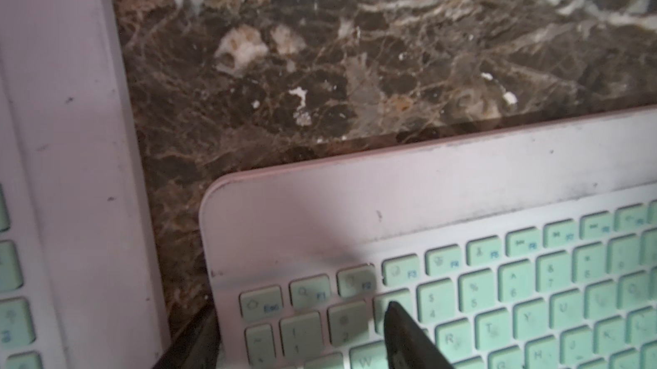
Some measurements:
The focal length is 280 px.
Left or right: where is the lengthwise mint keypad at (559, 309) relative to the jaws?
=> Right
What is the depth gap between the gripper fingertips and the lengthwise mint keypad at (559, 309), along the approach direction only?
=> Approximately 1.0 centimetres
